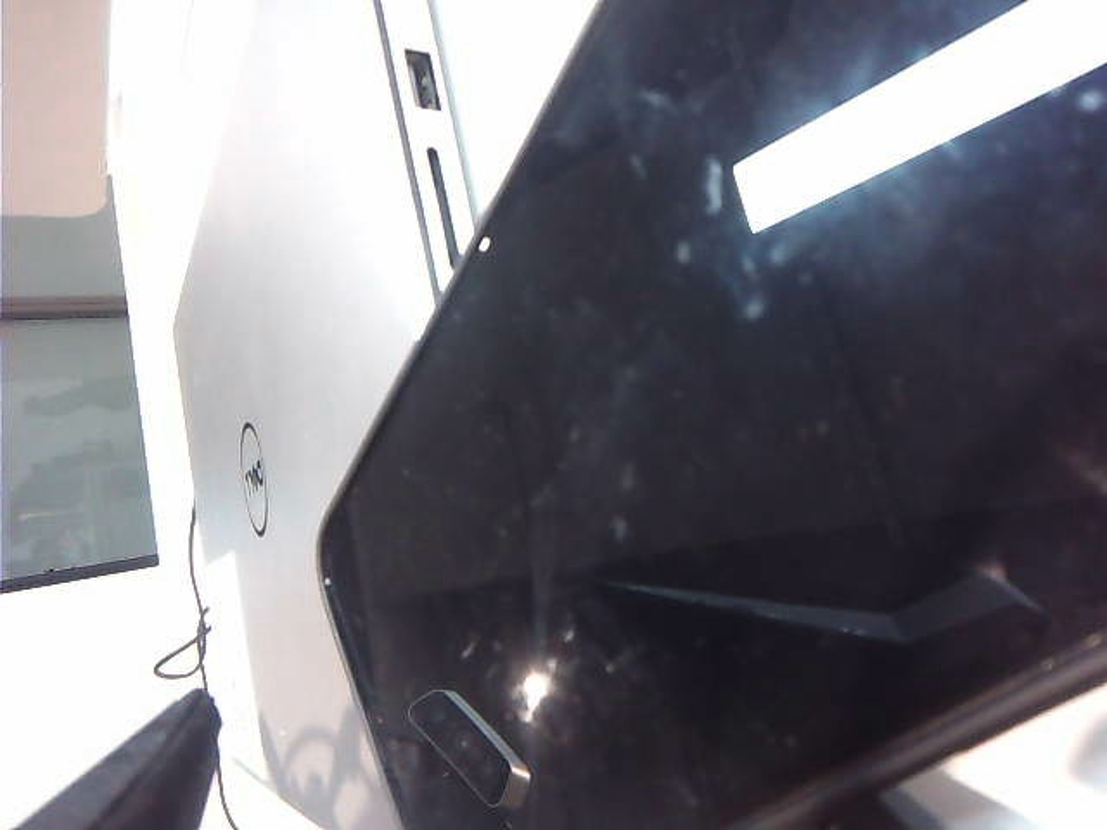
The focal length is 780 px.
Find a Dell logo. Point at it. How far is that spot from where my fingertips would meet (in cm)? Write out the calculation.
Where the fingertips would meet: pixel (490, 718), depth: about 9.6 cm
Dell logo: pixel (251, 466), depth: about 27.9 cm
Forward = object depth - fingertip depth = 27.9 - 9.6 = 18.3 cm
Right of the fingertips: about -10.1 cm
Down from the fingertips: about -1.8 cm
Distance = sqrt(forward^2 + right^2 + down^2) = sqrt(18.3^2 + (-10.1)^2 + (-1.8)^2) = 21.0 cm
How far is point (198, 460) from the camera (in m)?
0.39
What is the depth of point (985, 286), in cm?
6.1
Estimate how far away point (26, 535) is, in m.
2.75
